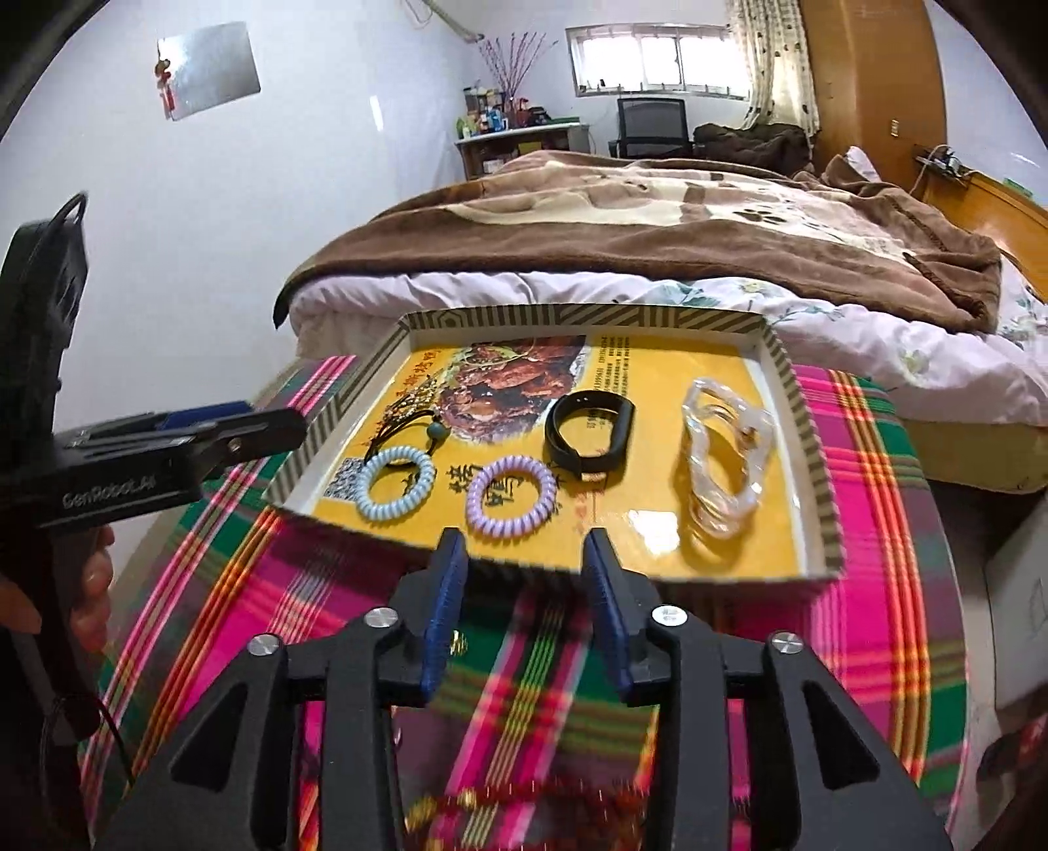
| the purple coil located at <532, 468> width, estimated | 5cm |
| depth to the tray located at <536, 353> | 33cm |
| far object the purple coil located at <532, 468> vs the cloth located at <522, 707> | The purple coil |
